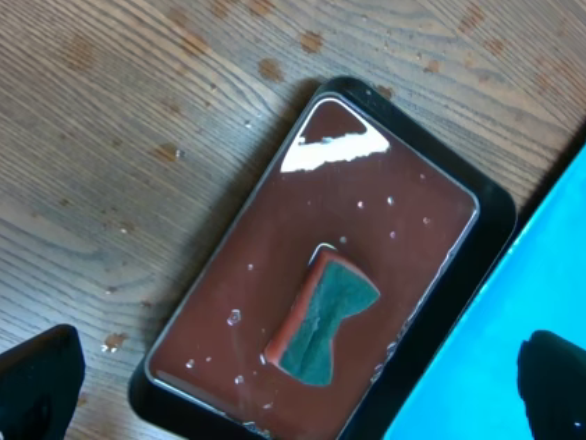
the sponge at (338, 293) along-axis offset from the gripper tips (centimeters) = 20.6
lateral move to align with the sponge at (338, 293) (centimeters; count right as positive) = 2.8
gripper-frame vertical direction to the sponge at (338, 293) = down
